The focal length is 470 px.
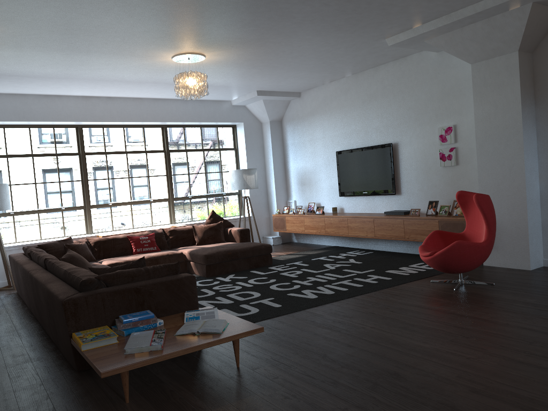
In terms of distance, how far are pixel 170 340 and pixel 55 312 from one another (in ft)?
3.63

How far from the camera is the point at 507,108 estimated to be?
5.61 metres

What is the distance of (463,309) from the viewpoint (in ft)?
13.9

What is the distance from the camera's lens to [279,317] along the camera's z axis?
446 cm

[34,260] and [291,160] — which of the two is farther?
[291,160]

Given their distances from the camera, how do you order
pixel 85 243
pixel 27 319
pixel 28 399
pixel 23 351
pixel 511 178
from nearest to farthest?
pixel 28 399 → pixel 23 351 → pixel 27 319 → pixel 511 178 → pixel 85 243

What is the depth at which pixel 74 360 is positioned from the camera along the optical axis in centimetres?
343

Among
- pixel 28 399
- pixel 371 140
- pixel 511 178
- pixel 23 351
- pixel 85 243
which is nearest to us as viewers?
pixel 28 399

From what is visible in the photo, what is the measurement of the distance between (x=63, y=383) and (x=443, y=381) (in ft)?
8.21

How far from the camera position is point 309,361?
3313 mm

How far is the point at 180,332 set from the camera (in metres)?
3.26

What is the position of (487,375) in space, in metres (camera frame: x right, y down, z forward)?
(1.29, 1.02, 2.86)

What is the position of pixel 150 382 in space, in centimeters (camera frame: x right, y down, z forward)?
(-83, 118, 317)

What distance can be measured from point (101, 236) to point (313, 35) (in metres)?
4.72

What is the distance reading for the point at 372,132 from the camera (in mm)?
7839

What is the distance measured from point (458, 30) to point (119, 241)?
5551 mm

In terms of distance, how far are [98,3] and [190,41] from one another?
4.71 feet

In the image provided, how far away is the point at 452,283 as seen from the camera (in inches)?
205

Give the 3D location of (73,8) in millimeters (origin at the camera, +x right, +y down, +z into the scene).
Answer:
(-1821, -1792, 4312)

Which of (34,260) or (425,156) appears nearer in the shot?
(34,260)

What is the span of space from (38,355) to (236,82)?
5377 millimetres

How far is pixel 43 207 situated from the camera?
314 inches
